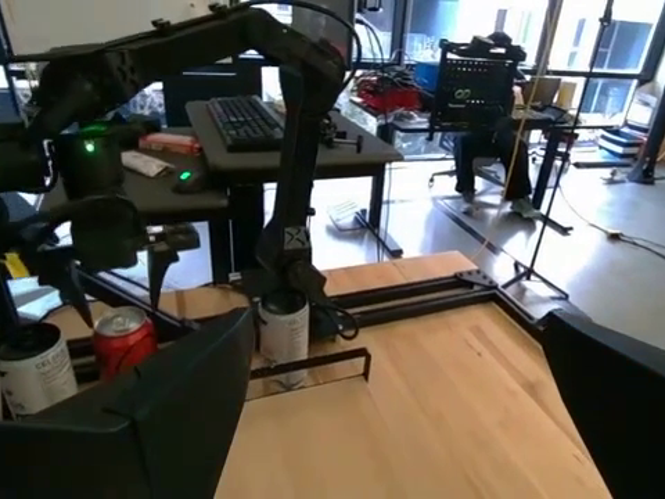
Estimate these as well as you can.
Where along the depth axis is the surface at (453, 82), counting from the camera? ~226 centimetres.
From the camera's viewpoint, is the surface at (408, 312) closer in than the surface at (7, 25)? Yes.
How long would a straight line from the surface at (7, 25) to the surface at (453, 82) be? ~234 centimetres.
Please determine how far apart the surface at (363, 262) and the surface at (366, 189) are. ~99 centimetres.
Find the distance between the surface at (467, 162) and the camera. ~351 centimetres.
